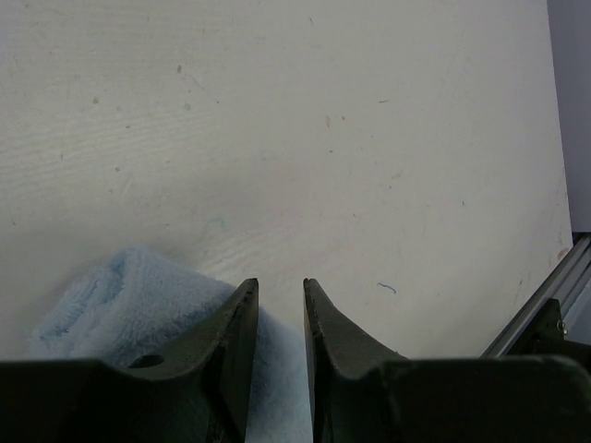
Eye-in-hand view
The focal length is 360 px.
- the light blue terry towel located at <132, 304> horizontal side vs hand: left
